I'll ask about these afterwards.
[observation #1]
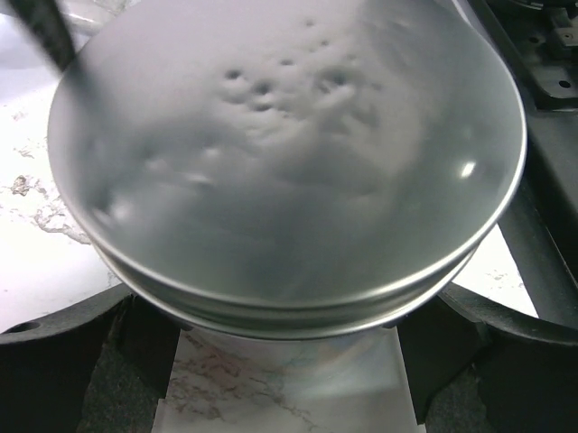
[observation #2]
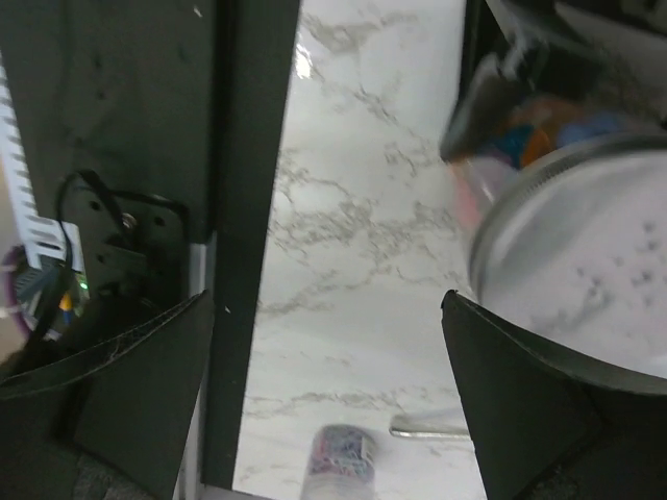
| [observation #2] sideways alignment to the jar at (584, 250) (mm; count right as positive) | 81 |
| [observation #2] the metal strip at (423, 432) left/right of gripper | right |
